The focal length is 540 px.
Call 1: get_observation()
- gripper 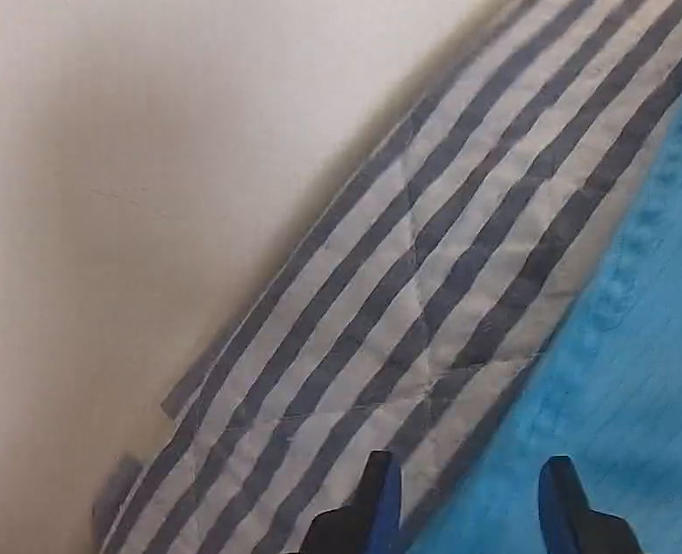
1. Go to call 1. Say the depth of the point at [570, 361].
Maybe 14.9 centimeters.
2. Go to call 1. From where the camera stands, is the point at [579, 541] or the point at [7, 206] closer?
The point at [579, 541], it seems.
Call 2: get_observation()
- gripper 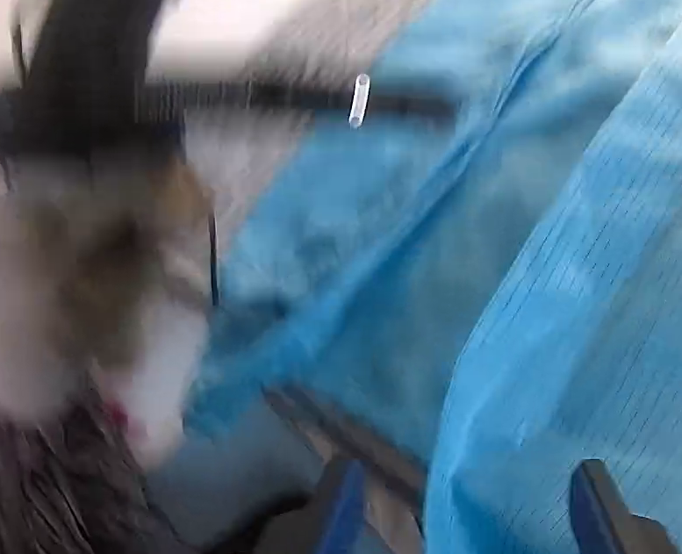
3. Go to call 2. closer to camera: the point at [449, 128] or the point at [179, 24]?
That's the point at [449, 128].
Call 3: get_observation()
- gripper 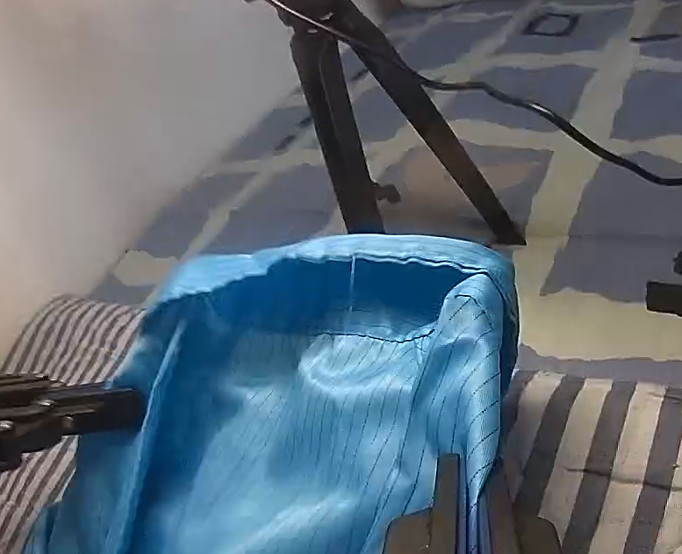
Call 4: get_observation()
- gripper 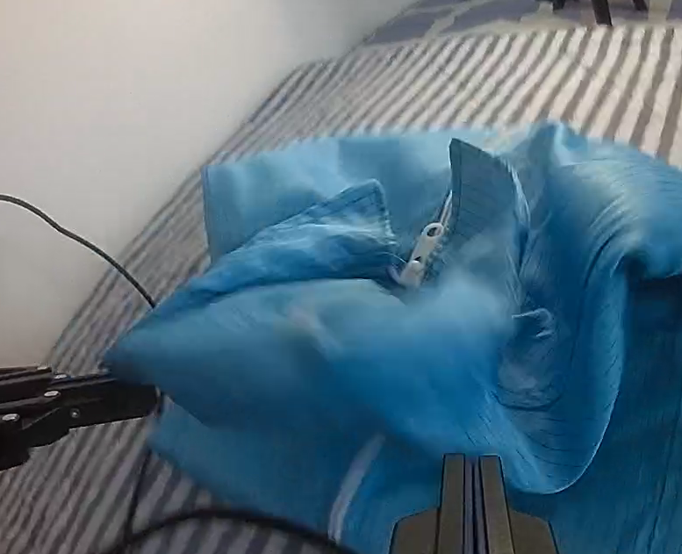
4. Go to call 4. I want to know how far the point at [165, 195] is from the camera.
Looks like 67.8 centimeters.
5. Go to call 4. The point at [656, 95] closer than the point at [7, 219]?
Yes
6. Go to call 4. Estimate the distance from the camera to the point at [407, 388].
Somewhere near 18.4 centimeters.
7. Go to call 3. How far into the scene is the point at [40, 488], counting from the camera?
28.8 centimeters or so.
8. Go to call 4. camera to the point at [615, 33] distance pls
Approximately 45.4 centimeters.
